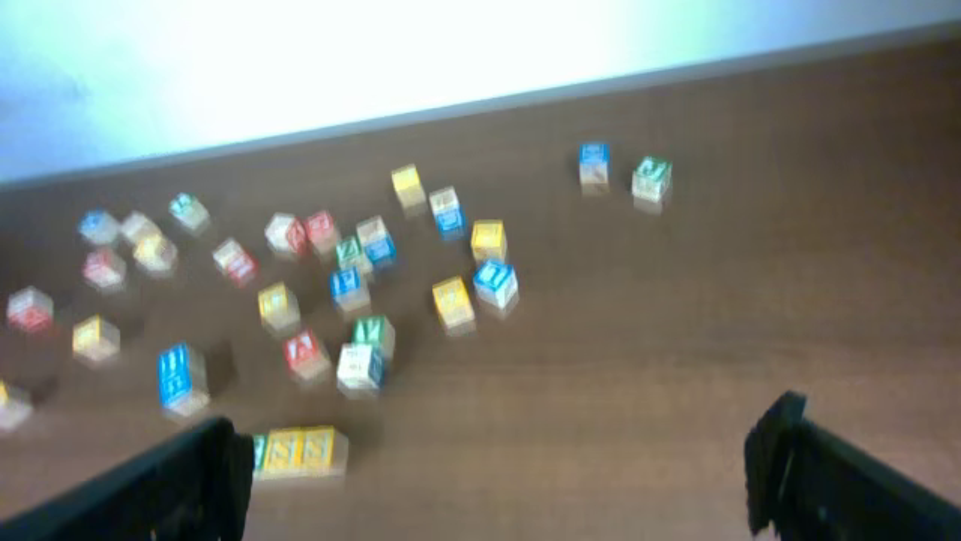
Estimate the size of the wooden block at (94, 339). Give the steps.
Actual size ≈ 4.9 cm
Edge pixels: (85, 322), (106, 360)
Size in pixels = √((106 − 85)² + (360 − 322)²) = 43 px
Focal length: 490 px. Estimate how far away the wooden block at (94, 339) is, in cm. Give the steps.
Depth = focal length × actual size ÷ size in pixels = 490 × 4.9 ÷ 43 = 55.8 cm
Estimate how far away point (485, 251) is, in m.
0.503
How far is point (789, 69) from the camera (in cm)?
59.9
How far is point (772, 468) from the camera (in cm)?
8.6
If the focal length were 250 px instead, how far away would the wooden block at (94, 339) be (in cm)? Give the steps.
Depth = focal length × actual size ÷ size in pixels = 250 × 4.9 ÷ 43 = 28.5 cm
